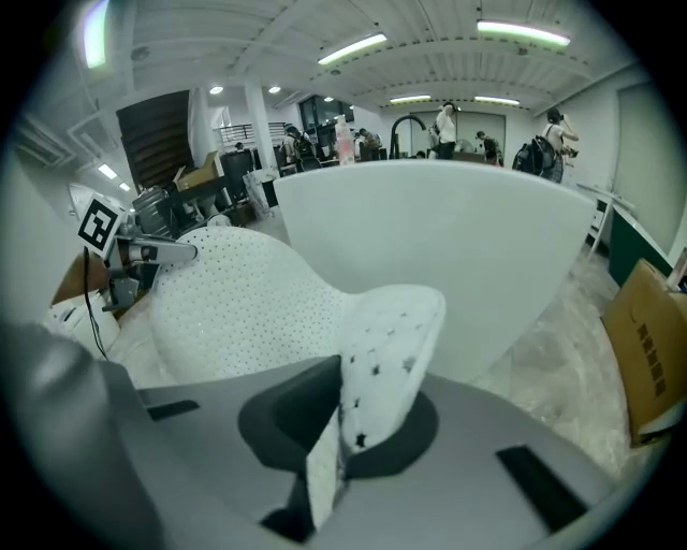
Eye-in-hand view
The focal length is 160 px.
Tell me which of the bathtub at column 463, row 247 and the surface at column 265, row 196 sits nearer to the lens.
The bathtub at column 463, row 247.
How far off is the surface at column 357, row 226 from whoever took this picture (feet)?
1.1 ft.
depth from camera for the surface at column 423, row 185
(in feet)
0.7 ft.
Please report the distance between the lens and the surface at column 257, row 211. (in feet)
8.5 ft.
Which of these is closer to the viewer: the surface at column 449, row 147 or the surface at column 252, row 169?
The surface at column 449, row 147.
